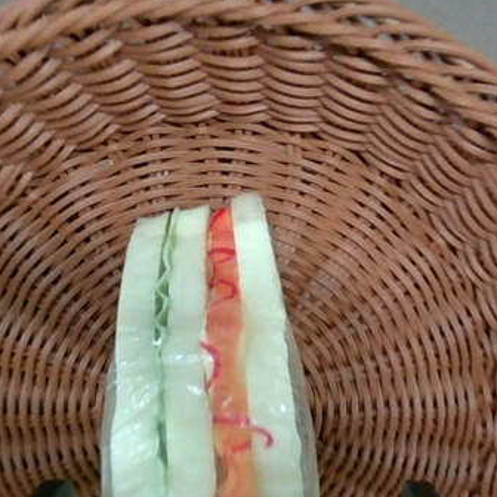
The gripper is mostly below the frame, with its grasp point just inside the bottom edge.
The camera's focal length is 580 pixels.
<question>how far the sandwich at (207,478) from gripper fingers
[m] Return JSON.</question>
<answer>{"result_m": 0.03}</answer>
